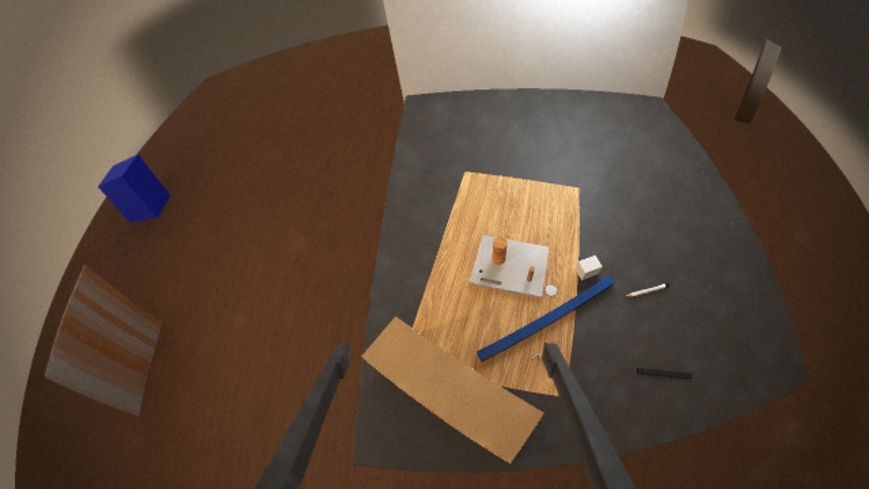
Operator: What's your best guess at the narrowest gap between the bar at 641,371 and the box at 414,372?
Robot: Roughly 19.3 cm
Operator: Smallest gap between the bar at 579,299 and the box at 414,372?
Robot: Roughly 3.4 cm
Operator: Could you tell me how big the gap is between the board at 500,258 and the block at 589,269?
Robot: Roughly 5.6 cm
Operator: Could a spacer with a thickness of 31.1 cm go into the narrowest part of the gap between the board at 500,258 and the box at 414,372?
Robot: No
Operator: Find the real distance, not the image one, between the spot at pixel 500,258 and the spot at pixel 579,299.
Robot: Roughly 15.9 cm
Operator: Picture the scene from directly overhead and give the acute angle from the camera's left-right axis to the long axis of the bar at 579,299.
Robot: Roughly 25 degrees
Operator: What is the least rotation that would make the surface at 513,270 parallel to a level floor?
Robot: Roughly 0 degrees
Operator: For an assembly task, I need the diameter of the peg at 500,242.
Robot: Roughly 2.5 cm
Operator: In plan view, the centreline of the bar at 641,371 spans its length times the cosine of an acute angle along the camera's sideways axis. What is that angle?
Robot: Roughly 17 degrees
